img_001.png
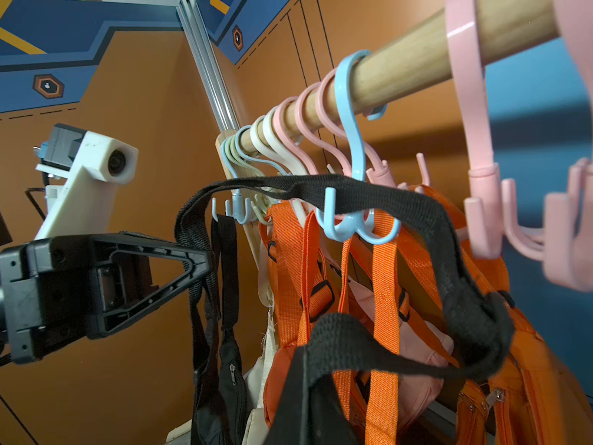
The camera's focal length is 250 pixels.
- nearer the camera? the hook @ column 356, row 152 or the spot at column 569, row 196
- The spot at column 569, row 196.
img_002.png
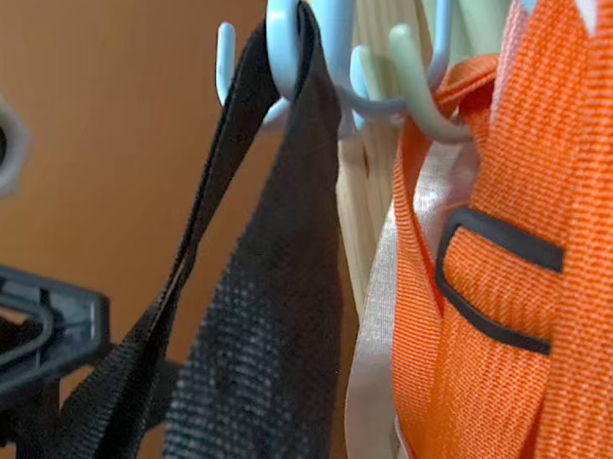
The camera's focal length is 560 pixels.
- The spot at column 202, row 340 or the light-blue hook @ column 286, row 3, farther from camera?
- The light-blue hook @ column 286, row 3.
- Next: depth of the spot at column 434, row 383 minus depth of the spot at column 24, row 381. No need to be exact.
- 7 cm.
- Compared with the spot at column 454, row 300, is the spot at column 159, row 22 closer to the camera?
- No.
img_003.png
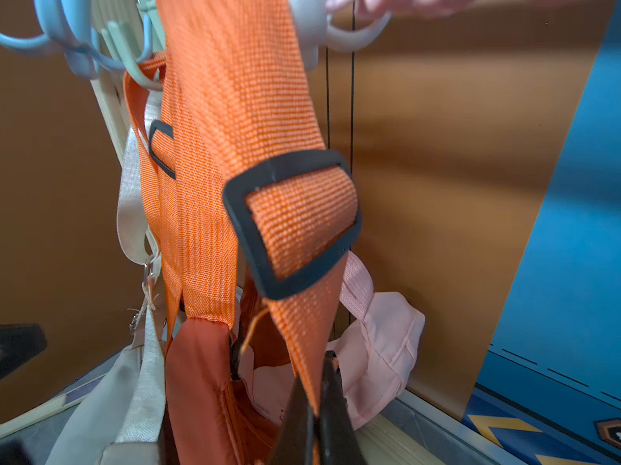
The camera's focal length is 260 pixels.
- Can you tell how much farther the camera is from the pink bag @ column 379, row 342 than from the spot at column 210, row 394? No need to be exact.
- 7 cm.
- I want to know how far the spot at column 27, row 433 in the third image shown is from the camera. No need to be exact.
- 43 cm.
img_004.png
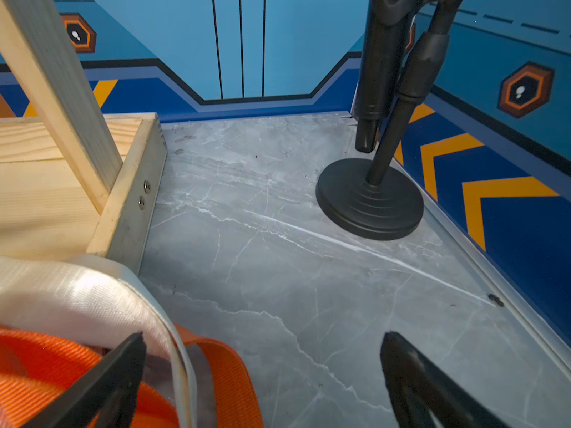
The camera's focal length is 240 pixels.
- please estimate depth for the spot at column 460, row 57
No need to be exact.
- 31 cm.
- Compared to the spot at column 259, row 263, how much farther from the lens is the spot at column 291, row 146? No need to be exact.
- 14 cm.
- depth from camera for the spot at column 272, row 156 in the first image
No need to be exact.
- 29 cm.
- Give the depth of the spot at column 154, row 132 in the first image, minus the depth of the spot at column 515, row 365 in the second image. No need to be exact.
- 47 cm.
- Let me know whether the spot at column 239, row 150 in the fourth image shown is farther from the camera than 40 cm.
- No.
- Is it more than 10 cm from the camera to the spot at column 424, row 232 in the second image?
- Yes.
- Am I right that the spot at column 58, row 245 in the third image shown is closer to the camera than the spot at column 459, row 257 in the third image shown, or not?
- No.
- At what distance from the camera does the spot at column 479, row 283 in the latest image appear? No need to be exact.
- 23 cm.
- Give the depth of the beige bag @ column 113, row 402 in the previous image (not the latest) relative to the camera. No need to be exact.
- 28 cm.
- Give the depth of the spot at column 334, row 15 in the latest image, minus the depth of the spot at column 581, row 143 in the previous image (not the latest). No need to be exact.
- 17 cm.
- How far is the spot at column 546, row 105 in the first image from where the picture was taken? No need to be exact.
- 23 cm.
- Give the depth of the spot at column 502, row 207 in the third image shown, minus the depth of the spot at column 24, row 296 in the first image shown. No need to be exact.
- 10 cm.
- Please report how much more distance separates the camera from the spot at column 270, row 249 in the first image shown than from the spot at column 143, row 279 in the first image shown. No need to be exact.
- 16 cm.
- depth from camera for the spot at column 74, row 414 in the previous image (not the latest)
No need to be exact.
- 29 cm.
